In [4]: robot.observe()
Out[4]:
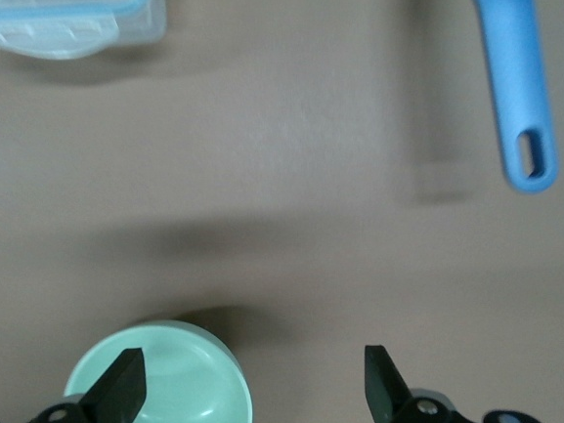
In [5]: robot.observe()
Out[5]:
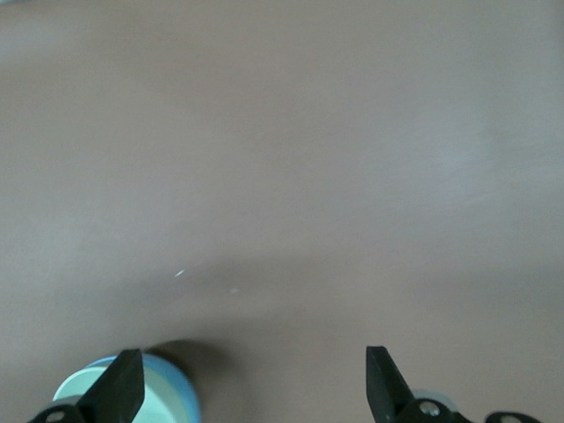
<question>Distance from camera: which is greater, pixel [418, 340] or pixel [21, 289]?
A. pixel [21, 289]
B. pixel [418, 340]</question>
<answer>A</answer>
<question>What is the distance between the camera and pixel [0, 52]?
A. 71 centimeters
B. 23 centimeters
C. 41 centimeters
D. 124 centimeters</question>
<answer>C</answer>
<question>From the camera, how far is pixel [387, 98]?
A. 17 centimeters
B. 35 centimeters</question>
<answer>B</answer>
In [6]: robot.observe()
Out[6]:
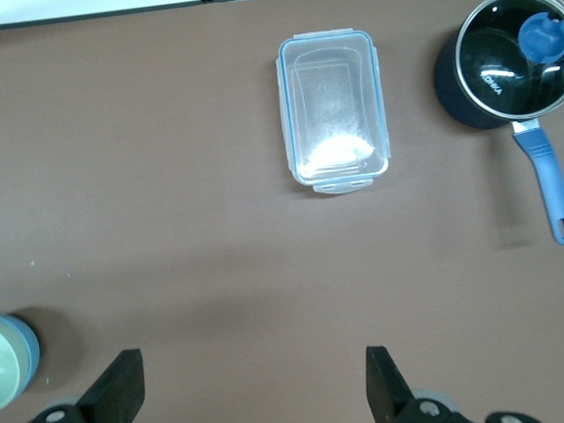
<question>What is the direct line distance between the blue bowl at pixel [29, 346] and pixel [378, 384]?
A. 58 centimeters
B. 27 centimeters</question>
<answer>A</answer>
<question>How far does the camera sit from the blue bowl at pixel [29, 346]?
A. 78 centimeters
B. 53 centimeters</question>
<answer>B</answer>
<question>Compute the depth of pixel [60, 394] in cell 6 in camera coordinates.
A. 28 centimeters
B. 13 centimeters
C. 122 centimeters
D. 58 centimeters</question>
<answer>D</answer>
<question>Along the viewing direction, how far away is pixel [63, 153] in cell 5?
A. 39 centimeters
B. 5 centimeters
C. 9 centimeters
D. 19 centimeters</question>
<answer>A</answer>
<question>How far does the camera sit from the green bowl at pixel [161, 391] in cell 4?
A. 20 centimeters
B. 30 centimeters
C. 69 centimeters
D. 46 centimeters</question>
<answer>B</answer>
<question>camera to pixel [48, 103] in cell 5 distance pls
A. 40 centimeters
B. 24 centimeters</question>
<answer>A</answer>
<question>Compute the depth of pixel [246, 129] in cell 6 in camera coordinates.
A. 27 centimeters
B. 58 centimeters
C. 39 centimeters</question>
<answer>B</answer>
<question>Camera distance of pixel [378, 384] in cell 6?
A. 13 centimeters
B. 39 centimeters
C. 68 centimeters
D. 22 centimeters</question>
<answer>A</answer>
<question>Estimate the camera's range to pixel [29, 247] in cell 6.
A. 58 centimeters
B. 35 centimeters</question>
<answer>A</answer>
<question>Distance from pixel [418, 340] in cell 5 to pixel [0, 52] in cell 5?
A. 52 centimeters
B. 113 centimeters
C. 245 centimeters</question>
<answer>A</answer>
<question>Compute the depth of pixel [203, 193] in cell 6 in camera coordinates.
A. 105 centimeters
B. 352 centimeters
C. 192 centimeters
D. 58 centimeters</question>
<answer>D</answer>
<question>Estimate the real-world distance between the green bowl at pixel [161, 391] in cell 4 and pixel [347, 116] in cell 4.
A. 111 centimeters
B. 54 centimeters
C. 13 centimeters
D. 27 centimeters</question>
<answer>D</answer>
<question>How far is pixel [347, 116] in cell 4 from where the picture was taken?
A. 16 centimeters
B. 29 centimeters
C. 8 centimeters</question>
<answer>B</answer>
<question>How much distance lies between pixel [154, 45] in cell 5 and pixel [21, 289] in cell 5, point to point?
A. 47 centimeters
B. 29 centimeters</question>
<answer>B</answer>
